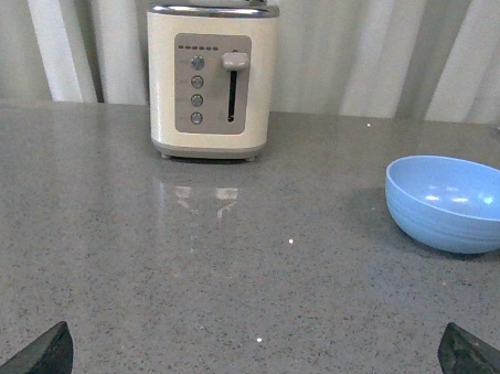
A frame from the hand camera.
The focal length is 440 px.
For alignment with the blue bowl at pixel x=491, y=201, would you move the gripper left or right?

right

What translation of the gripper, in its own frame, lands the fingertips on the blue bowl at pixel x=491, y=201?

right 0.269 m; down 0.108 m; forward 0.317 m

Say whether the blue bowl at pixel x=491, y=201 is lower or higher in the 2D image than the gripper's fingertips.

higher

